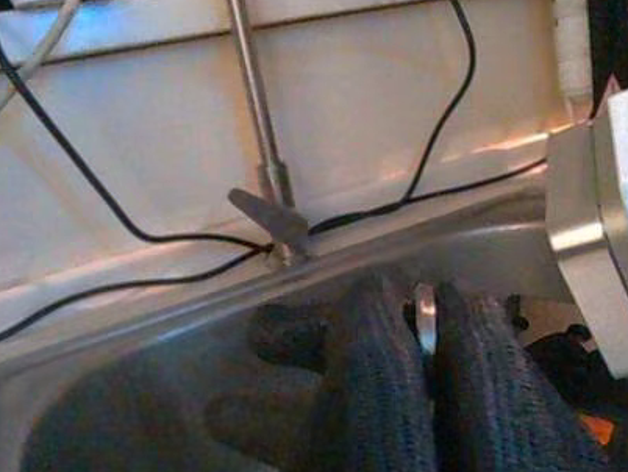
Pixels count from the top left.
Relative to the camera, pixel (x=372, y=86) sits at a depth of 63.2cm.
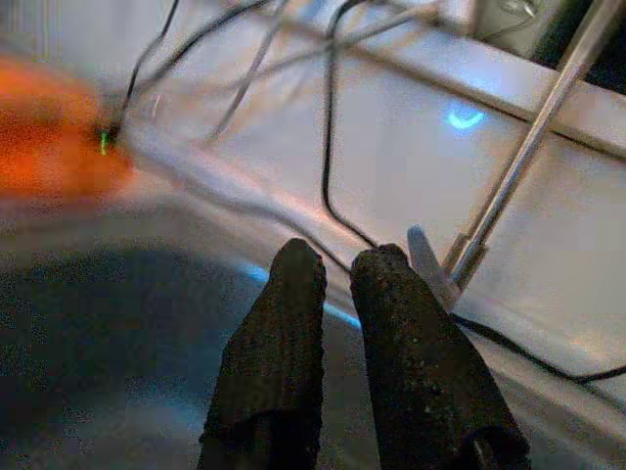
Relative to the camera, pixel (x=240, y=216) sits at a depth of 42.0cm.
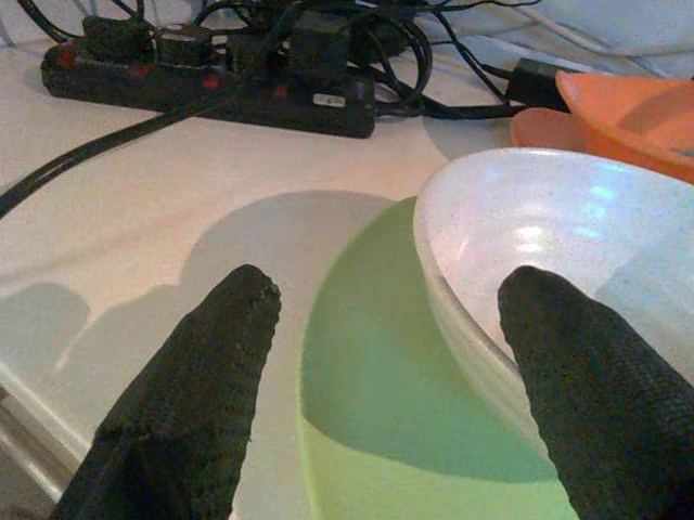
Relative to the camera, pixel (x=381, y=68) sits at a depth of 41.3cm.
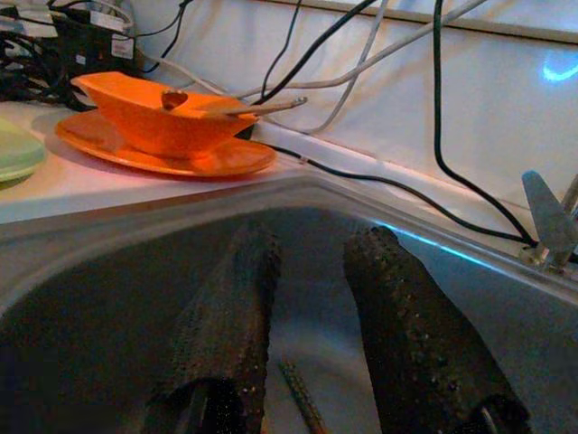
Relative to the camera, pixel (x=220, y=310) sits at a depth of 6.6cm.
